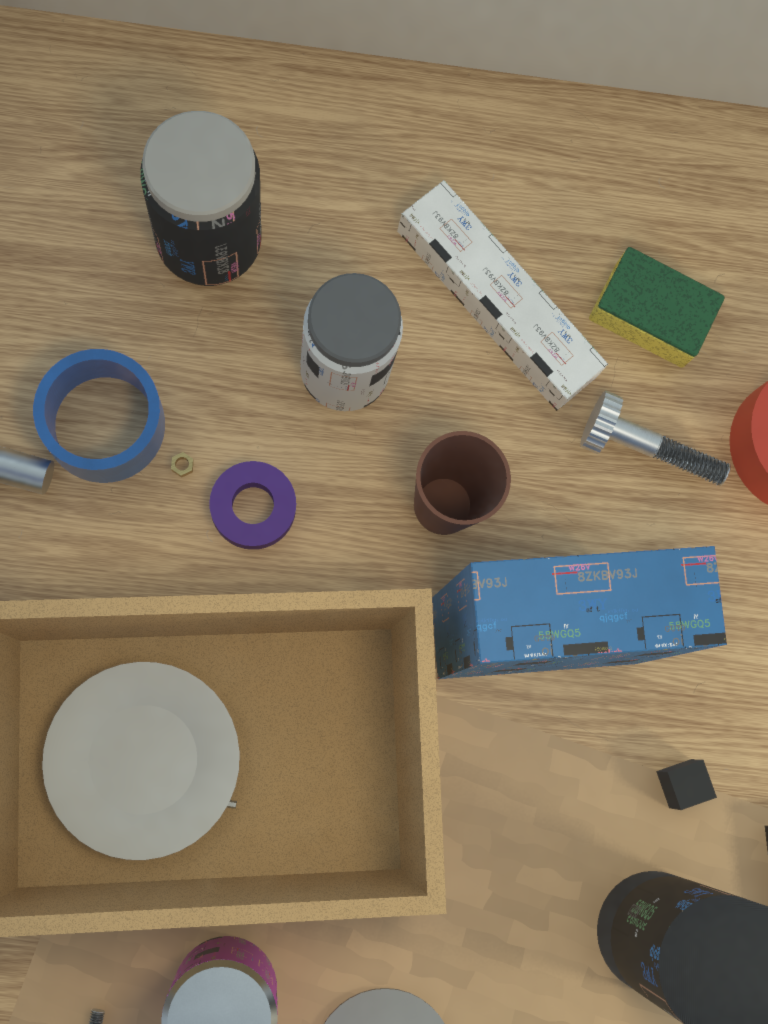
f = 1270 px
Now find how far the bolt at (x=646, y=441) is from the box at (x=500, y=295). Answer in centimetres. A rough figure will do.
16

What's the distance from my viewpoint to the jar at (x=350, y=341)? Answer in centimetres. A rough figure will do.
88

Please estimate how far the jar at (x=350, y=341) lies from the cup at (x=460, y=482). Answer in centimetres. A rough figure will do.
17

What distance is the point at (x=422, y=625) from the camera at? Answer in centimetres. A rough figure will do.
81

What is the depth value of the cup at (x=460, y=482)? Answer in centimetres. A rough figure will do.
99

How far from the point at (x=159, y=675) is the point at (x=298, y=727)? Answer in centimetres. A rough figure will do.
11

distance from camera to the bolt at (x=646, y=441)? Answer in centimetres. A rough figure will do.
99

